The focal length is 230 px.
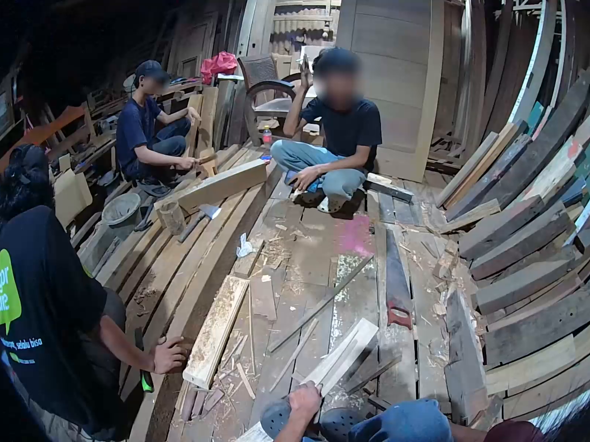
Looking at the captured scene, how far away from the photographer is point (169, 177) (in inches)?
66.95

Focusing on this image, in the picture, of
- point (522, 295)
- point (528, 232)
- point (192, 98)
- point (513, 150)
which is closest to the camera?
point (528, 232)

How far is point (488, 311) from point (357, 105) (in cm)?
114.5

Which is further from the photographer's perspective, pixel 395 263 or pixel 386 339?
pixel 395 263

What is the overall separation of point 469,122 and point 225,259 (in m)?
2.05

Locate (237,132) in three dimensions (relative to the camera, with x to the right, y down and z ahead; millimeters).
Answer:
(-533, -787, 1892)

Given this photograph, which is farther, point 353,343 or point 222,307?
point 222,307

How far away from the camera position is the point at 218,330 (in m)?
0.73

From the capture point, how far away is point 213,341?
68.6 cm

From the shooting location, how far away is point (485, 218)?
0.87 metres

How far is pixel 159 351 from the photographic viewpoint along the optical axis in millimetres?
532

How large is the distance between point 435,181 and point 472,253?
0.82m

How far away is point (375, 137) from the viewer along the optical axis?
1014 millimetres

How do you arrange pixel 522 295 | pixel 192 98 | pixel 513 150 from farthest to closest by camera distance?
pixel 192 98
pixel 513 150
pixel 522 295

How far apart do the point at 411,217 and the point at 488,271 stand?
22.87 inches

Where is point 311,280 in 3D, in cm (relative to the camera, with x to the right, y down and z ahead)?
(6.8, 25.2, 93.3)

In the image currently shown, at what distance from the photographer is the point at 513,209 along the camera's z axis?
690mm

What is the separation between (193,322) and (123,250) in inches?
26.21

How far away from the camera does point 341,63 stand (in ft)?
2.76

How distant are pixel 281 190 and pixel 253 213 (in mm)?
344

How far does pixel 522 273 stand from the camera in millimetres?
602

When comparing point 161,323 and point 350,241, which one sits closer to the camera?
point 161,323

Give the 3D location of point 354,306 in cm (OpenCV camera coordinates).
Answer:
(22.7, 33.5, 82.3)
